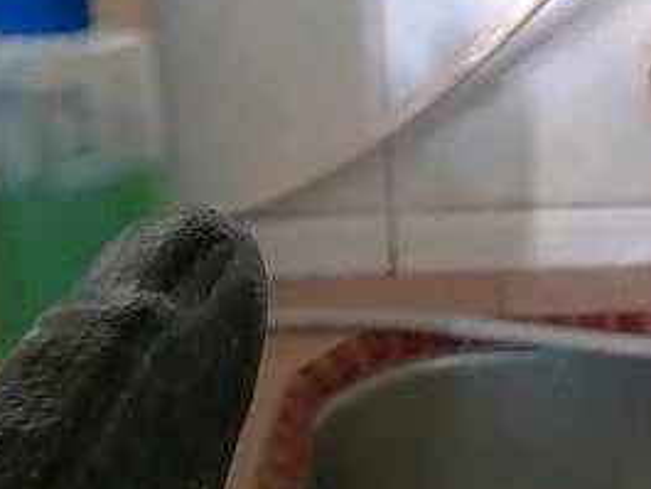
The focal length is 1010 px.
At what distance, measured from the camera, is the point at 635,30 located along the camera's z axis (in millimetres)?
503

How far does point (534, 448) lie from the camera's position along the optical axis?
0.494 meters

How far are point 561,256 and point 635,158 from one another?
0.229 ft

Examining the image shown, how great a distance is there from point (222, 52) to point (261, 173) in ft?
0.219

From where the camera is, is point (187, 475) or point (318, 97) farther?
point (318, 97)

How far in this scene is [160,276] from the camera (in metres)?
0.088

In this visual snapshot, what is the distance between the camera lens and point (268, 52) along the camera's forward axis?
522 mm

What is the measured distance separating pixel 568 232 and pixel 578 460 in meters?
0.128

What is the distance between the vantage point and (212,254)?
9.5 centimetres

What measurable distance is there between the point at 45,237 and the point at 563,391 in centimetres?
28.3

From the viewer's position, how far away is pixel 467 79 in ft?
1.701

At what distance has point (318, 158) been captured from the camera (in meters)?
0.540

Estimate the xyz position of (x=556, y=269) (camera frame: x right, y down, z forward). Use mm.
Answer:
(131, 14, 551)

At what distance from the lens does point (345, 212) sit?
55.1cm

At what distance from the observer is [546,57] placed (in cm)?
51.2

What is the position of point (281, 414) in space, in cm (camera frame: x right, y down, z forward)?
(-1.7, 7.1, 43.1)

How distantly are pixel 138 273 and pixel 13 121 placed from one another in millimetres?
208

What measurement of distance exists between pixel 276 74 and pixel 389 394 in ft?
0.582

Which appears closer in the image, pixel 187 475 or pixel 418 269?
pixel 187 475

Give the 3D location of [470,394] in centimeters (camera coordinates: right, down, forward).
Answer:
(7.1, 7.3, 48.4)
